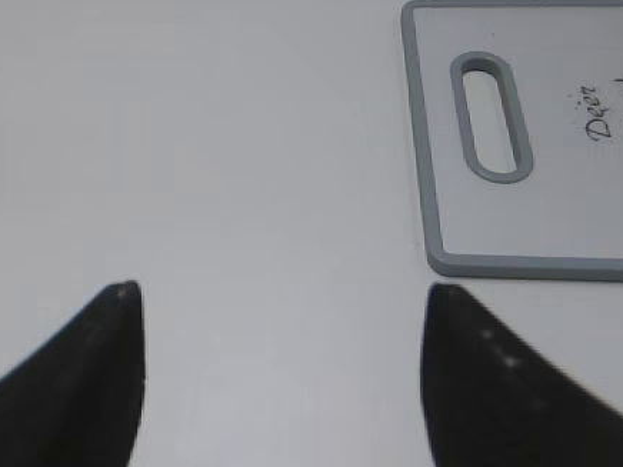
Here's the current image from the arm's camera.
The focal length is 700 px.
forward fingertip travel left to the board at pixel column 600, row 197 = 27.0cm
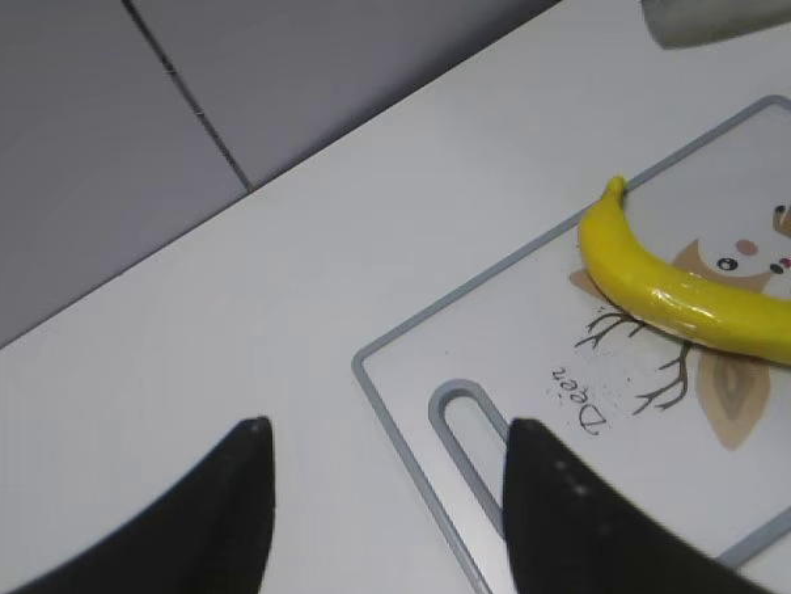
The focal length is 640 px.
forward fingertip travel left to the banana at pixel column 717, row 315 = 24.1cm
